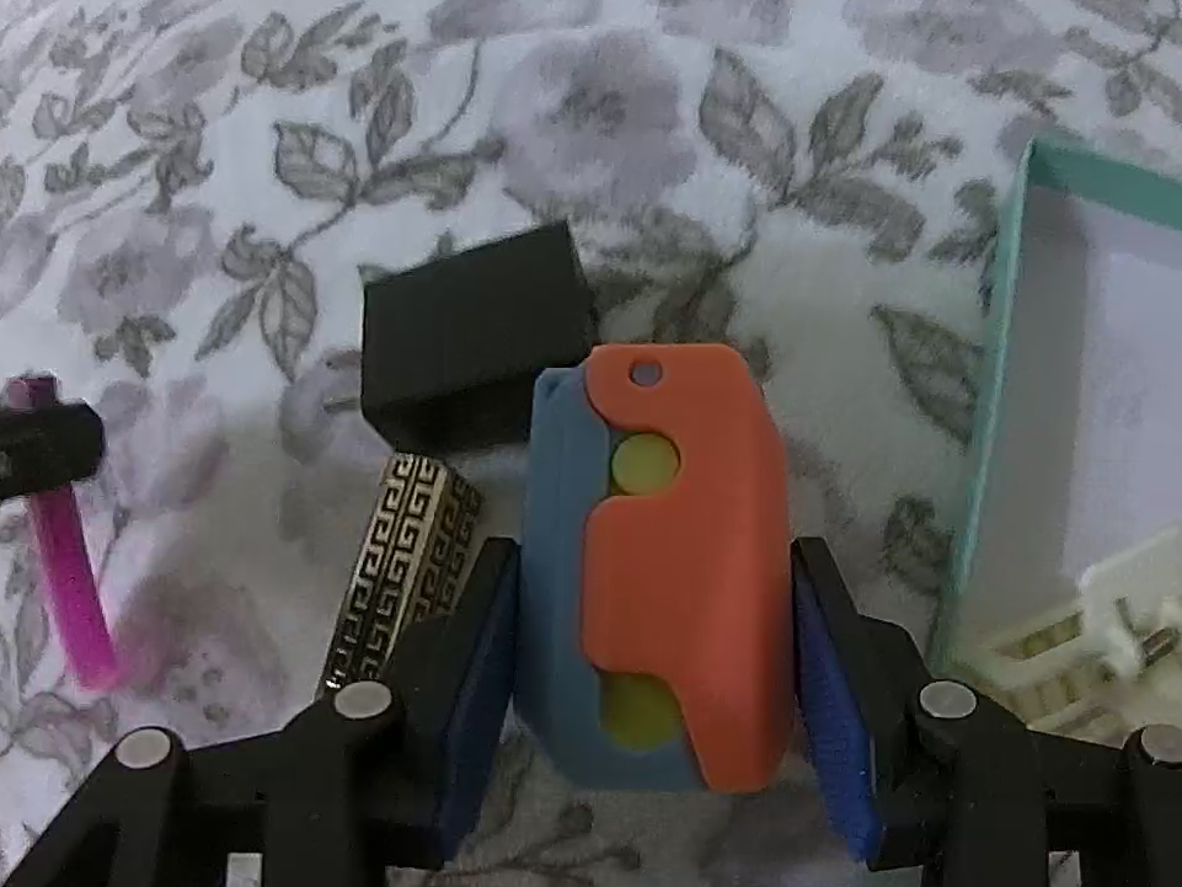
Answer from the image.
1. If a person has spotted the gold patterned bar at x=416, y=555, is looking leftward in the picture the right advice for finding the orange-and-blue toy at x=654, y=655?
No.
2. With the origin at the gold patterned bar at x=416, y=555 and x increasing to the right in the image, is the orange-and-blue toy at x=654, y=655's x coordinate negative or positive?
Positive.
